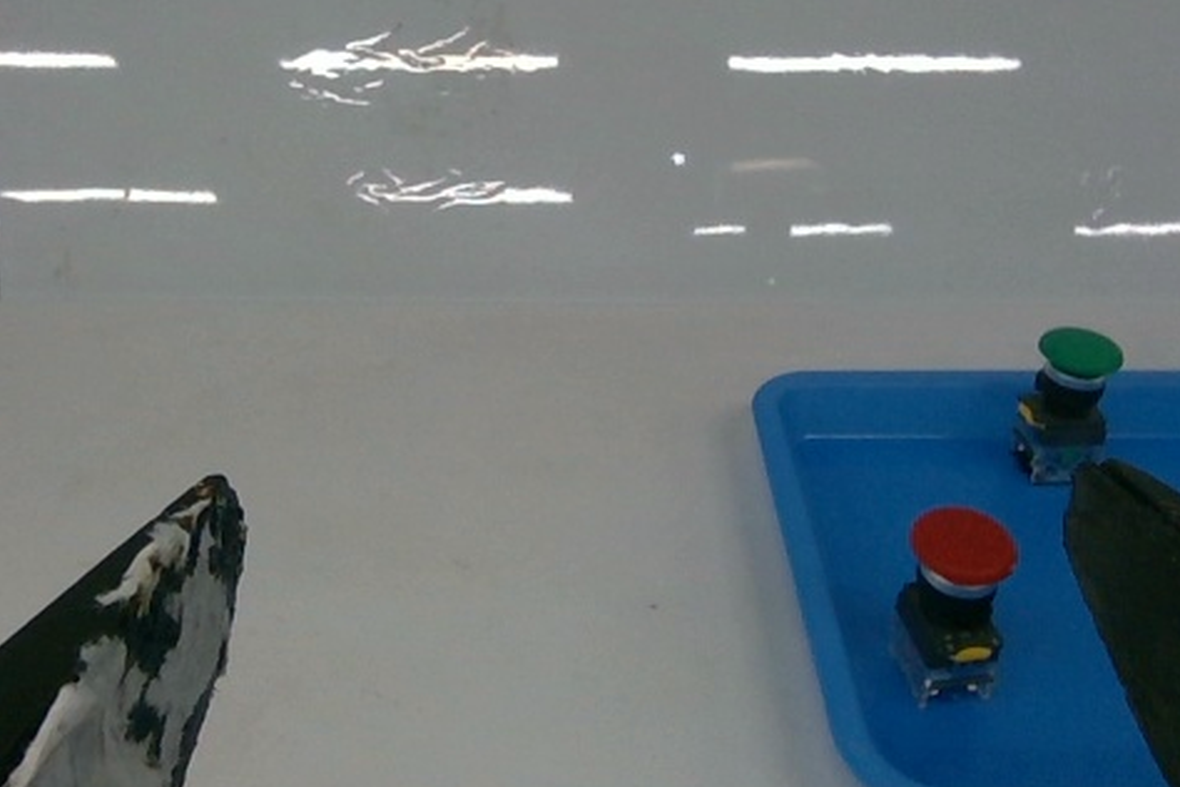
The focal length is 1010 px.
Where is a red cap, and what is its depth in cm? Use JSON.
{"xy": [962, 544], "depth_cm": 37.1}
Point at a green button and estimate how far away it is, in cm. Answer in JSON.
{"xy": [1084, 354], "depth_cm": 48.2}
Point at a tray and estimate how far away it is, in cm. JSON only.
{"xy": [867, 449], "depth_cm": 53.6}
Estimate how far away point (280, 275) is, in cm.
70.8
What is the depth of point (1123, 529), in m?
0.092
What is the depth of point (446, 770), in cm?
38.1
